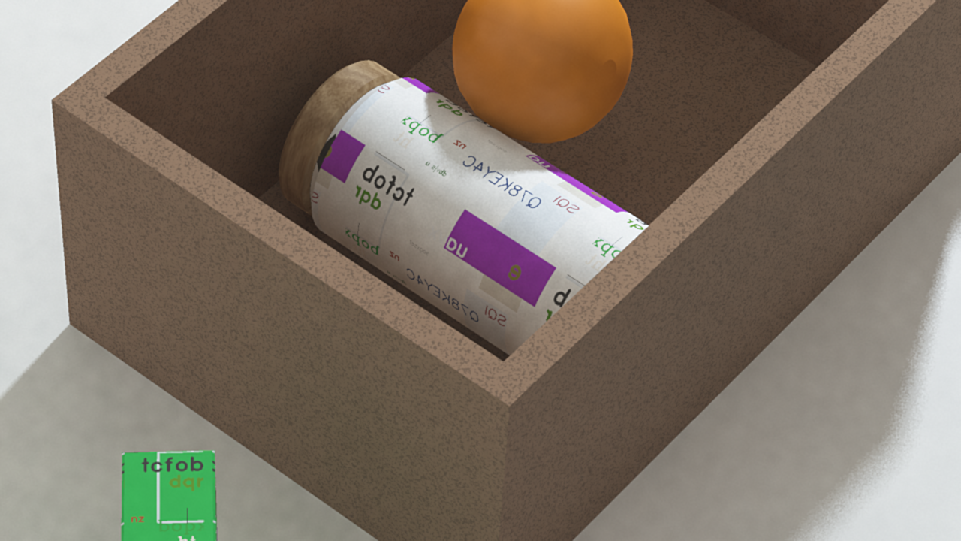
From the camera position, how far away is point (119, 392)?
3.952ft

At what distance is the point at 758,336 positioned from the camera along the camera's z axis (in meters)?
1.217

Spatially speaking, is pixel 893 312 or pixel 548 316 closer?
pixel 548 316

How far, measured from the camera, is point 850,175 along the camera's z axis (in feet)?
3.956

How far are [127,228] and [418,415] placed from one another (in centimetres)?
13.1

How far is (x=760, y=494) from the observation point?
1.187 m

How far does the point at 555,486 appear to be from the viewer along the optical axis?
3.702ft

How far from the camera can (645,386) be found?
1148 mm

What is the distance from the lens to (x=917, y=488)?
1192 millimetres

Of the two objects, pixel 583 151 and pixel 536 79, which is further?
pixel 583 151

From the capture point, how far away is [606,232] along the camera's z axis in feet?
3.846

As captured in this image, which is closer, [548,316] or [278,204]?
[548,316]

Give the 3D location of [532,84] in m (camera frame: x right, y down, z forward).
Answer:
(0.019, -0.066, 1.193)

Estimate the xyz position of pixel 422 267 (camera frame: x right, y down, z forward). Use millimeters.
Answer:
(-21, -1, 1194)

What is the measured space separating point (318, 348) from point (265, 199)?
0.161 meters

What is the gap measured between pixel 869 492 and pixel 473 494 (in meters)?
0.165

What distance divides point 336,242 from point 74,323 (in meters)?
0.104

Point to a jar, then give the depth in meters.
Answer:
(447, 203), 1.185 meters
